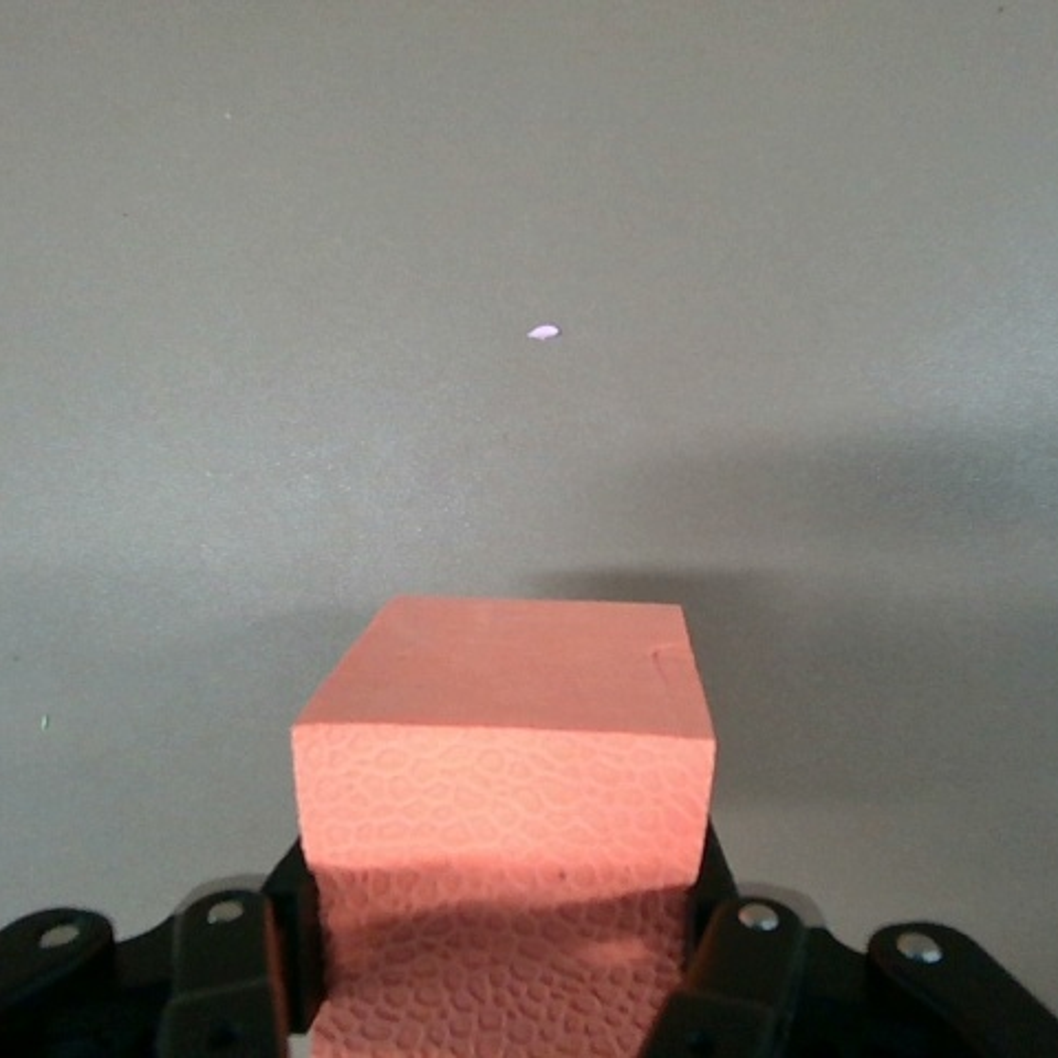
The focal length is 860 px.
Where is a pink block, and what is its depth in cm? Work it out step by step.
Position in the image: (505, 759)
Edges: (303, 826), (704, 826)
Size in the image = 704 - 303 = 401 px
Actual size: about 5.8 cm
Distance = focal length * actual size / size in the image = 860 * 5.8 / 401 = 12.4 cm
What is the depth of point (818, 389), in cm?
24.6
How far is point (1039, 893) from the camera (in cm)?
25.1
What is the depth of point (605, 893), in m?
0.123
